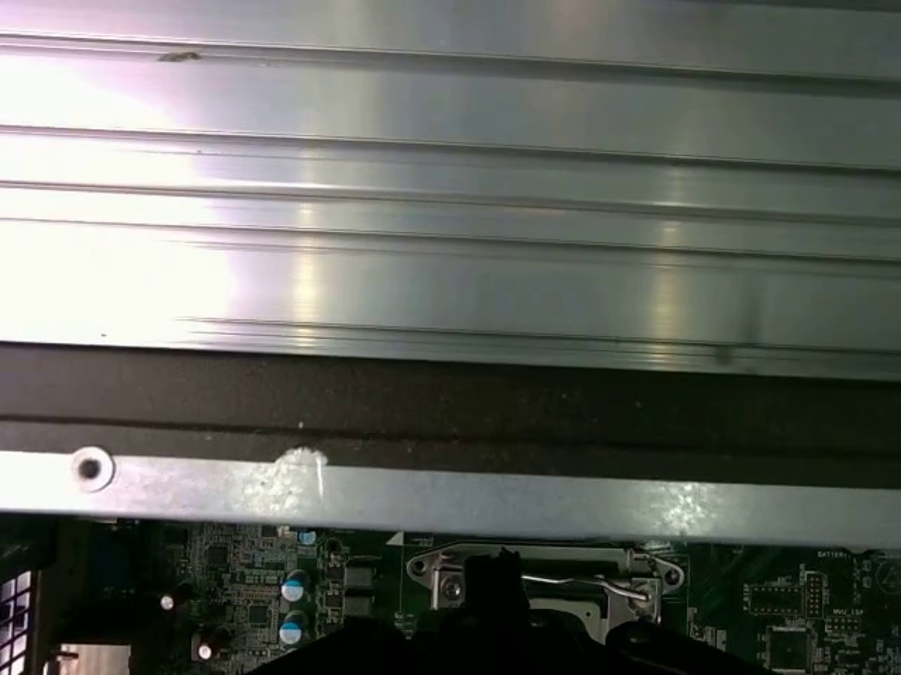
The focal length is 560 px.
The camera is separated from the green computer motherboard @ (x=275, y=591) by 20.5cm.
